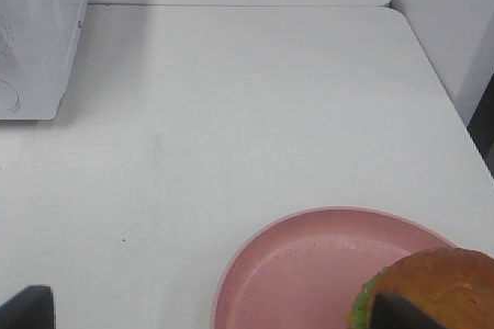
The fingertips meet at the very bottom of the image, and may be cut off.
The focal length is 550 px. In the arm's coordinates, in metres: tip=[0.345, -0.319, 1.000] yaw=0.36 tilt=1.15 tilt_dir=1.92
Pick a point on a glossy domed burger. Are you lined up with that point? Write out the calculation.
Glossy domed burger: pixel (464, 319)
Where the gripper would land if it went straight down: below the image
Gap right in the image ≈ 0.133 m
Gap up in the image ≈ 0.088 m
Image right, in the arm's axes = (cos(yaw), sin(yaw)) = (cos(0.36), sin(0.36)) = (0.936, 0.352)
Image up, in the arm's axes = (-sin(yaw), cos(yaw)) = (-0.352, 0.936)
Move = gap right × image right + gap up × image up = 0.133 × (0.936, 0.352) + 0.088 × (-0.352, 0.936) = (0.094, 0.129) m
New position = tip + move = (0.345, -0.319) + (0.094, 0.129) = (0.439, -0.190) m
Length of the move = √(0.094² + 0.129²) = 0.160 m
Lined up (within 0.02 m)? 0.160 ≥ 0.02, so no
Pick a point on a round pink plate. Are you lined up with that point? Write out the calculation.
Round pink plate: pixel (289, 325)
Where the gripper would land if it went straight down: below the image
Gap right in the image ≈ 0.062 m
Gap up in the image ≈ 0.139 m
Image right, in the arm's axes = (cos(yaw), sin(yaw)) = (cos(0.36), sin(0.36)) = (0.936, 0.352)
Image up, in the arm's axes = (-sin(yaw), cos(yaw)) = (-0.352, 0.936)
Move = gap right × image right + gap up × image up = 0.062 × (0.936, 0.352) + 0.139 × (-0.352, 0.936) = (0.009, 0.152) m
New position = tip + move = (0.345, -0.319) + (0.009, 0.152) = (0.354, -0.167) m
Length of the move = √(0.009² + 0.152²) = 0.152 m
Lined up (within 0.02 m)? 0.152 ≥ 0.02, so no
